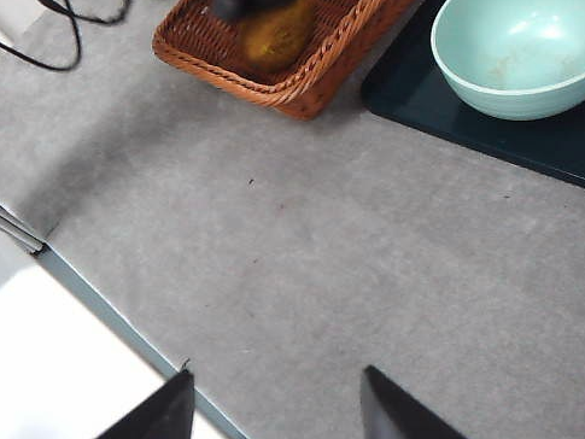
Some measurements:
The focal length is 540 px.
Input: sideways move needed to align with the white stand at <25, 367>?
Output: left: 8.2 in
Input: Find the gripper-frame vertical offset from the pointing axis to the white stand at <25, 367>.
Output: down: 7.1 in
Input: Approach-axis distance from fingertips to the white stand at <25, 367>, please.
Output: 11.4 in
